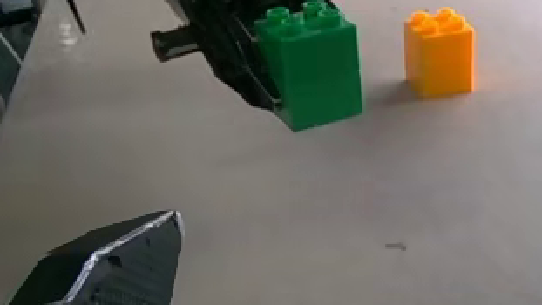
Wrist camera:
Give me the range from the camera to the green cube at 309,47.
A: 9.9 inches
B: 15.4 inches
A
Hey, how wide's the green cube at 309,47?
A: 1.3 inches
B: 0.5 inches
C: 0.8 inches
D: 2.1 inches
A
